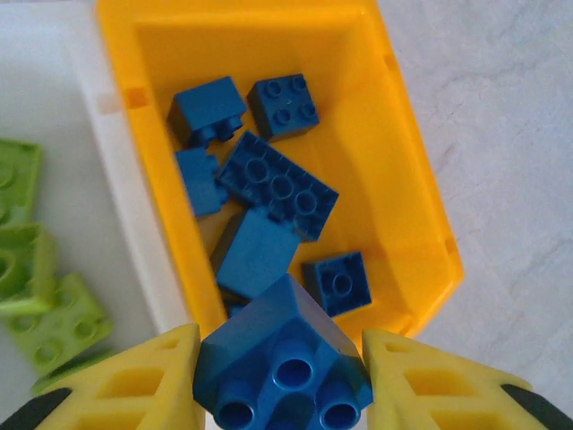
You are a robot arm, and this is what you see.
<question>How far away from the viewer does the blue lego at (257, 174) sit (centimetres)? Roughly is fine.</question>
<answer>Around 19 cm.</answer>
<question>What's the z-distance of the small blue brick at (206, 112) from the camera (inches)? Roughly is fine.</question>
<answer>Around 7 in.</answer>
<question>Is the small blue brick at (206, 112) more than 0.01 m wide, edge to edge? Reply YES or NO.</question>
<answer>YES.</answer>
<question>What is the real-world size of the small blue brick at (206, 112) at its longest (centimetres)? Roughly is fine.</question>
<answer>Around 4 cm.</answer>
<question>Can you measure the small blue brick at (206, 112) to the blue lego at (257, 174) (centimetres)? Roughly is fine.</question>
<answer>Around 4 cm.</answer>
